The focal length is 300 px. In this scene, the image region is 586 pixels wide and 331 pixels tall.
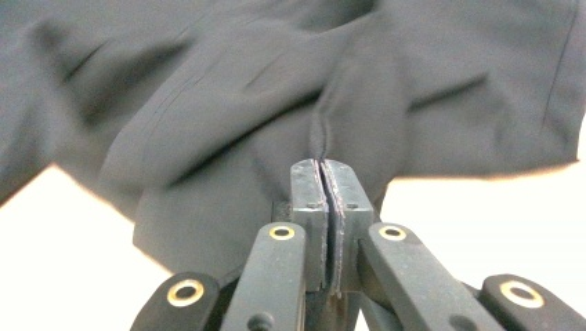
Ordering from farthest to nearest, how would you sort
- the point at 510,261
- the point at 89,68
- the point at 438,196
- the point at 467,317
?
the point at 89,68 → the point at 438,196 → the point at 510,261 → the point at 467,317

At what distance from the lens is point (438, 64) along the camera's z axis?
19.8 centimetres

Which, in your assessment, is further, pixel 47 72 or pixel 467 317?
pixel 47 72

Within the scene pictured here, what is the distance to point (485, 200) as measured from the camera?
16.5 centimetres

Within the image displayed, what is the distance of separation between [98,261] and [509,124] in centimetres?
24.0

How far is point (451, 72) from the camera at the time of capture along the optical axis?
0.638 feet

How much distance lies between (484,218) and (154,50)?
0.788 ft

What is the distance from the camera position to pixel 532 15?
20.8 cm

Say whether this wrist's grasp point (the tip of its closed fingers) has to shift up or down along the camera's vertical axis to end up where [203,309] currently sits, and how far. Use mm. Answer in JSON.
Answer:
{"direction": "down", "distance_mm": 18}

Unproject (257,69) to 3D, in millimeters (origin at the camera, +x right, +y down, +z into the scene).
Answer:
(-23, -62, 196)

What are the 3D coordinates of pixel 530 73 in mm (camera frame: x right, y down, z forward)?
(157, -61, 197)

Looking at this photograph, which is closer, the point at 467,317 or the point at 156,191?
the point at 467,317

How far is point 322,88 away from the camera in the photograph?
7.14 inches

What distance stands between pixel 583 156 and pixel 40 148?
328mm

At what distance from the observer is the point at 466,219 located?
0.519 feet

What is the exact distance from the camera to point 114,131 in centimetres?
19.4

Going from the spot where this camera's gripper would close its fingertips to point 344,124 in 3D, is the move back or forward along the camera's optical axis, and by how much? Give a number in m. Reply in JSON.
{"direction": "forward", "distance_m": 0.060}

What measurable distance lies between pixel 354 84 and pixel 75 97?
0.191 m

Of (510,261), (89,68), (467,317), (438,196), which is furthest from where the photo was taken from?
(89,68)

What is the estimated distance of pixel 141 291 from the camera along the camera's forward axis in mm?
137

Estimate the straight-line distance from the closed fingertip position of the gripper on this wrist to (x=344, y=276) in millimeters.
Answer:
39

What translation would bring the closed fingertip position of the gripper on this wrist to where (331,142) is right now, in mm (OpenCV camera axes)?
(12, -19, 51)

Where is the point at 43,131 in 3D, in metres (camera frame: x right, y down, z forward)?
(-0.163, -0.022, 0.195)

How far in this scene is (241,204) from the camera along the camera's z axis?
15.2 centimetres

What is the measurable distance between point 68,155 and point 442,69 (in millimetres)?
245

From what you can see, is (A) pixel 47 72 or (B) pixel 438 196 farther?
(A) pixel 47 72

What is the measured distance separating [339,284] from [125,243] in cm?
11.7
